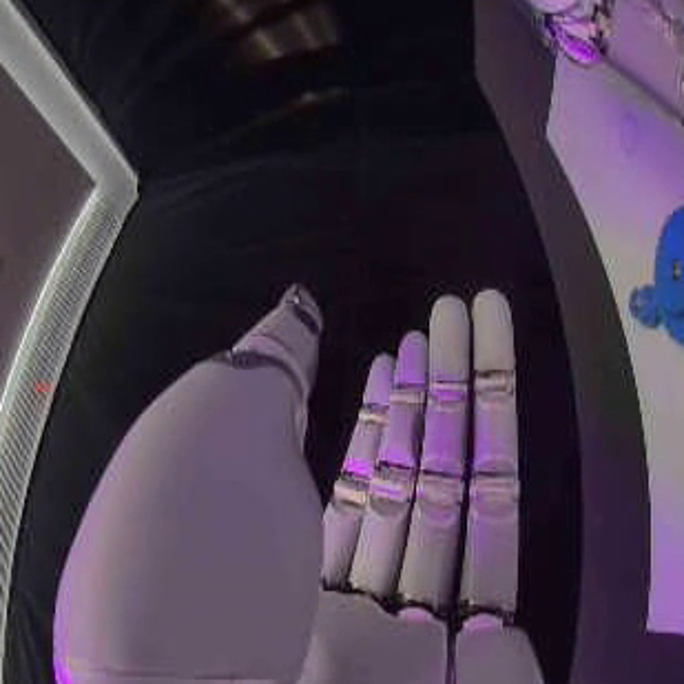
| the spot at (78, 202) vs the spot at (38, 474) depth delta | 37.2 centimetres |
| the spot at (67, 171) to the spot at (107, 202) straight line | 26.8 centimetres |
| camera depth of the spot at (67, 171) | 102.8 centimetres |
